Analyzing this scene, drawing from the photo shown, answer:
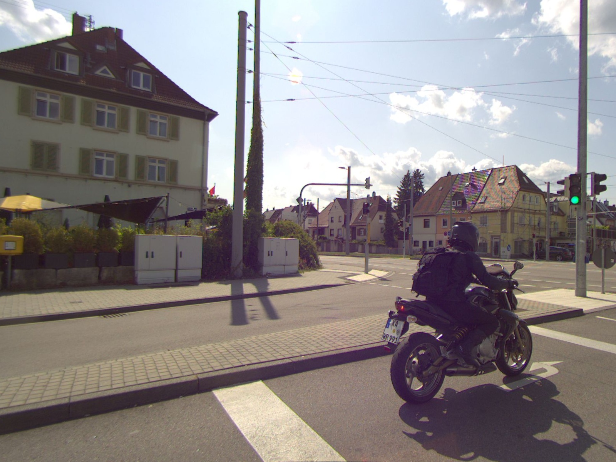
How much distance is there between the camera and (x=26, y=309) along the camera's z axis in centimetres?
793

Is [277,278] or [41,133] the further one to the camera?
[41,133]

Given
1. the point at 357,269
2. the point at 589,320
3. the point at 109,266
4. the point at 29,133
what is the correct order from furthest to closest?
the point at 29,133 > the point at 357,269 > the point at 109,266 > the point at 589,320

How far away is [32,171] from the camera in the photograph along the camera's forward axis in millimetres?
23618

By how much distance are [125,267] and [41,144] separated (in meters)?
16.5

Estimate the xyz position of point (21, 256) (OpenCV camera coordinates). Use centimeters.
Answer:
(-774, 68, 1084)

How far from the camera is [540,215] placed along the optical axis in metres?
52.2

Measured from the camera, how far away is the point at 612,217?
69.6 m

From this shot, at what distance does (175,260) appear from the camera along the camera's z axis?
12789mm

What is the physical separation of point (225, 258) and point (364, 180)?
17.3 meters

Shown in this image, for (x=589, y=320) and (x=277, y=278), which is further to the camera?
(x=277, y=278)

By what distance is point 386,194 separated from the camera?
217 ft

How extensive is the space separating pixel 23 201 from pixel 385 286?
45.6 ft

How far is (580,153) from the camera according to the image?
9712mm

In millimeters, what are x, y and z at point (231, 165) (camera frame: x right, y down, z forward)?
(-2793, -2302, 14136)

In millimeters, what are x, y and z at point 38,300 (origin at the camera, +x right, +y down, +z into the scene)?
(-5979, 1498, 8866)

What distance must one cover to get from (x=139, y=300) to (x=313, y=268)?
8.94 metres

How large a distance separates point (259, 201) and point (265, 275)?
3976mm

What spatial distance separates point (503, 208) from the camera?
48546 millimetres

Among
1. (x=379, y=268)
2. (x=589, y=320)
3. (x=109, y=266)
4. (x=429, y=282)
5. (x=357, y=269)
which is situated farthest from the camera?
(x=379, y=268)

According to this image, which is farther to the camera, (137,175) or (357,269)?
(137,175)

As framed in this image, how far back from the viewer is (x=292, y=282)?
1222 centimetres

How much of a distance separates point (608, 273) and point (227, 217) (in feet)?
51.1
